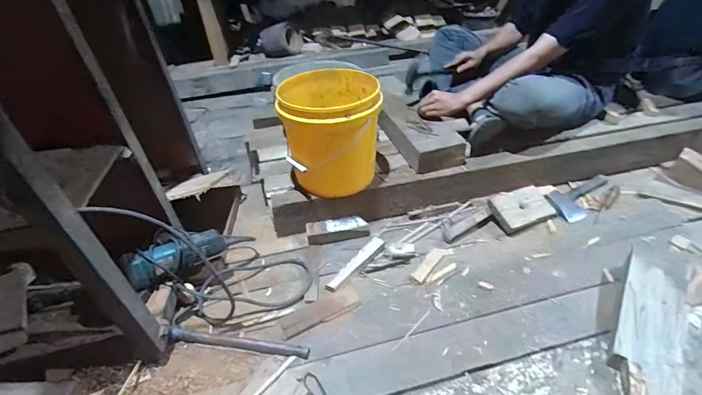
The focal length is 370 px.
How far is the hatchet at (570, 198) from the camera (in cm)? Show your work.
Opposite edges: (547, 201), (608, 180)
True span ≈ 19.5 cm
Apparent span = sqrt((608 - 547)^2 + (201 - 180)^2) = 65 px
Depth = focal length * true span / apparent span = 370 * 19.5 / 65 = 111.0 cm
